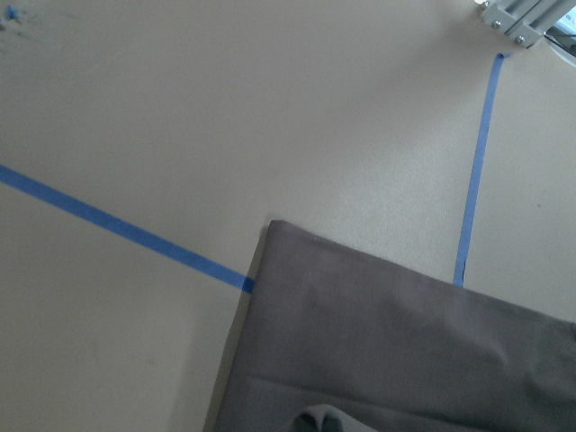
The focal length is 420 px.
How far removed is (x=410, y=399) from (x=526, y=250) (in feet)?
0.594

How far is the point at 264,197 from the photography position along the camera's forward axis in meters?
0.317

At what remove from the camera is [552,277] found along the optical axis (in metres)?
0.378

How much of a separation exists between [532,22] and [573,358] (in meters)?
0.342

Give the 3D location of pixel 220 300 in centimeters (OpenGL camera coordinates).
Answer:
(-4.5, -5.5, -28.2)

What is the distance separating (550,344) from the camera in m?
0.352

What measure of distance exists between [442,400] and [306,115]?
246 millimetres

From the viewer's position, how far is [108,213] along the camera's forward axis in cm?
27.8

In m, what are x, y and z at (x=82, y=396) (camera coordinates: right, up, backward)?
(-0.119, -0.103, -0.240)

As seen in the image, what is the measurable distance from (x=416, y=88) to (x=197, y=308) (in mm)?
290

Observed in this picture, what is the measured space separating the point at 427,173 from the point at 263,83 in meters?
0.165

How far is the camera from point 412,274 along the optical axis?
0.334 meters

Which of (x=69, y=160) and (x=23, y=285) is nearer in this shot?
(x=23, y=285)

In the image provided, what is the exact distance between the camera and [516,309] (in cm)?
35.4

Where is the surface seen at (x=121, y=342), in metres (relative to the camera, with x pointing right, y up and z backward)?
(-0.102, -0.076, -0.255)

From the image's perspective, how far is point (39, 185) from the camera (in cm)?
27.1

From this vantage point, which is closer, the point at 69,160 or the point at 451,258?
the point at 69,160

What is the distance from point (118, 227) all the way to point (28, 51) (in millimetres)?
147

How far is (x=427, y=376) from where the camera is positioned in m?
0.309

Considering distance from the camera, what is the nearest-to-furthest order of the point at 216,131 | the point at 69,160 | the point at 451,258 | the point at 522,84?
the point at 69,160
the point at 216,131
the point at 451,258
the point at 522,84

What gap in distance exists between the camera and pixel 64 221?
0.268 meters

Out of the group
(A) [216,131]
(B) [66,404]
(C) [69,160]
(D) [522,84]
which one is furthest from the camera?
(D) [522,84]

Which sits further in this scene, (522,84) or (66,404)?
(522,84)
